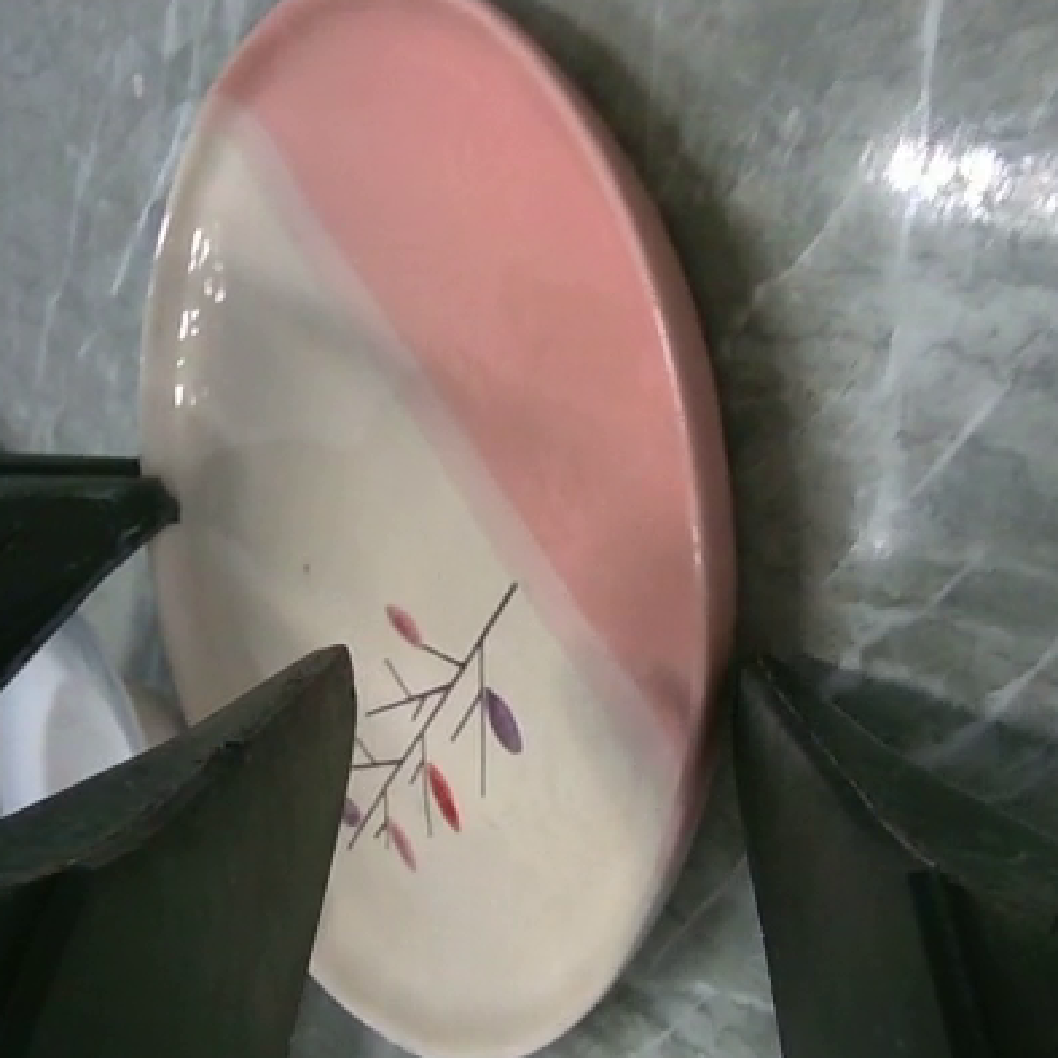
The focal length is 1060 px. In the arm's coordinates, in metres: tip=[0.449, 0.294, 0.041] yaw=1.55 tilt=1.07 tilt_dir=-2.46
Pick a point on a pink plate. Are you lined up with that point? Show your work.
Pink plate: at (433, 436)
Where the gripper would land if lowered straight down: (621, 658)
Offset right in the picture ≈ -0.050 m
Offset up in the picture ≈ 0.032 m
Picture right, in the arm's axes = (cos(yaw), sin(yaw)) = (cos(1.55), sin(1.55)) = (0.021, 1.000)
Picture up, in the arm's axes = (-sin(yaw), cos(yaw)) = (-1.000, 0.021)
Move = offset right × picture right + offset up × picture up = -0.050 × (0.021, 1.000) + 0.032 × (-1.000, 0.021) = (-0.033, -0.049) m
Goal = tip + move = (0.449, 0.294) + (-0.033, -0.049) = (0.416, 0.245) m
Length of the move = √((-0.033)² + (-0.049)²) = 0.059 m
Lined up (within 0.02 m)? 0.059 ≥ 0.02, so no
